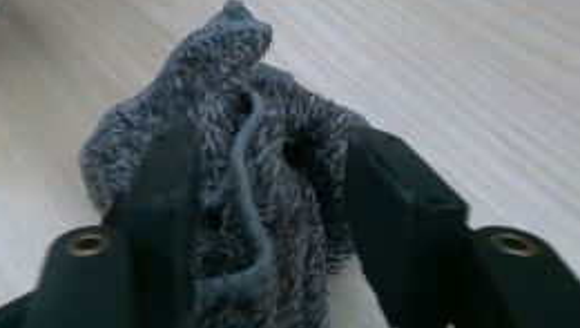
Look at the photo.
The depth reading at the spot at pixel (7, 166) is 20 cm.
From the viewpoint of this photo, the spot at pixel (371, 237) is 9 cm away.
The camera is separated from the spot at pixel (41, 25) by 23 cm.
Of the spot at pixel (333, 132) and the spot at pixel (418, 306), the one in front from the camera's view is the spot at pixel (418, 306).
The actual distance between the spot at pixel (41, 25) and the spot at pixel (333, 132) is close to 18 cm.
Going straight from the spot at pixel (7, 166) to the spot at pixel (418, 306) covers 19 cm.
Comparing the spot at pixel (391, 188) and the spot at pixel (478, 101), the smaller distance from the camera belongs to the spot at pixel (391, 188).
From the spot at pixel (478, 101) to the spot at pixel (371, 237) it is 16 cm.
